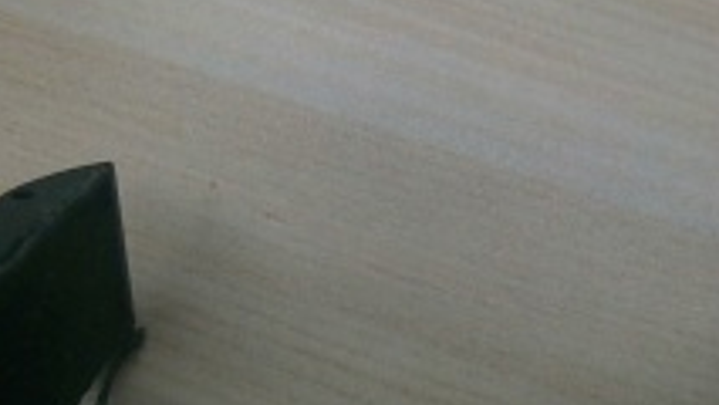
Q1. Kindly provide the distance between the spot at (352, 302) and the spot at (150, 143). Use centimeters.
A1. Straight line: 3.9 centimeters.

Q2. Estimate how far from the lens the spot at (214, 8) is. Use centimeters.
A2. 12.1 centimeters, roughly.

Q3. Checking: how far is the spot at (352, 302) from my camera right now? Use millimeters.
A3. 100 millimeters from the camera.

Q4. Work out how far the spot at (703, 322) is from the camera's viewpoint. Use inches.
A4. It's 3.8 inches away.

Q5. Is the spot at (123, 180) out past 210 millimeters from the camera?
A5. No

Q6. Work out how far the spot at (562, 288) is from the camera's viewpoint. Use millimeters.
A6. Looks like 99 millimeters.

